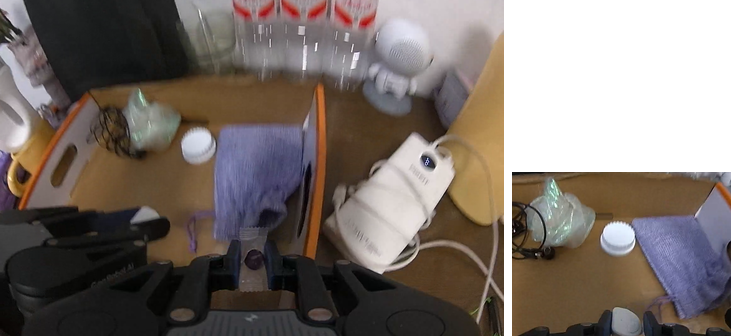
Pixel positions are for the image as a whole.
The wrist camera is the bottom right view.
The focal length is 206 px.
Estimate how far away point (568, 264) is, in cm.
21.8
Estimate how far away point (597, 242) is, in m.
0.24
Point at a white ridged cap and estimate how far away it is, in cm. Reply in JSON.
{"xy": [618, 239], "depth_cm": 22.9}
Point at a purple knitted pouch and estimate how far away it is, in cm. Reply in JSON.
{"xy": [682, 262], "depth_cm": 22.2}
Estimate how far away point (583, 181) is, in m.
0.22
